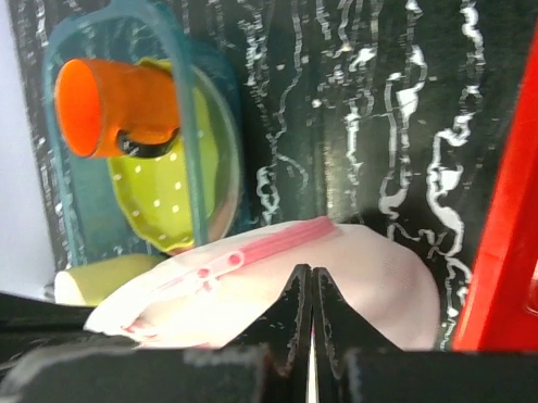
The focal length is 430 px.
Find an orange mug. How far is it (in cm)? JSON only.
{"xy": [115, 108], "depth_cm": 35.7}
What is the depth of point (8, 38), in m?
0.69
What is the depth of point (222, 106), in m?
0.39
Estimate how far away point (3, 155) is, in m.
0.73
